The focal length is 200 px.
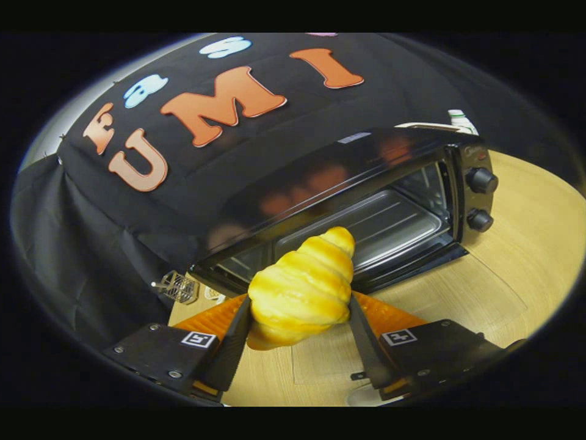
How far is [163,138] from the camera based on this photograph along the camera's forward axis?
618 millimetres

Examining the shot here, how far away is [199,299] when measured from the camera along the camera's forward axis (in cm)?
48.6

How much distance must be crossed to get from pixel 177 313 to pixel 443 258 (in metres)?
0.69

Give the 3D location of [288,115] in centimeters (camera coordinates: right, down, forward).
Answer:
(-2.0, -43.0, 62.8)

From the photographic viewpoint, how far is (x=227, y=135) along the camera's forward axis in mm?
658

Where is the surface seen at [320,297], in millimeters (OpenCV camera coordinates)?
(16, 52, 109)

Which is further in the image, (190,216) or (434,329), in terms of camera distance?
(190,216)

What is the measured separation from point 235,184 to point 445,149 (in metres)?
0.75

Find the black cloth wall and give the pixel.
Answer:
(87, 244)

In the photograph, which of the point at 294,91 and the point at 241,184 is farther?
the point at 241,184

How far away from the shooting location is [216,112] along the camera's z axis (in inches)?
23.24

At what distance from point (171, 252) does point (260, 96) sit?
98.1 centimetres

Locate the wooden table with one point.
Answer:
(514, 269)

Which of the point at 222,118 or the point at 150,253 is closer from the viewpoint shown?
the point at 222,118

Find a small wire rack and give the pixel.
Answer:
[177, 286]

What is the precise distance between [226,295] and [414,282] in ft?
0.86

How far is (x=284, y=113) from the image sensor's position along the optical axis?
2.037ft

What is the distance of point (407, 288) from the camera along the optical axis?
0.23 metres

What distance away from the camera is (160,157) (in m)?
0.67

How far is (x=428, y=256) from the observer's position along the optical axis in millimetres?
222
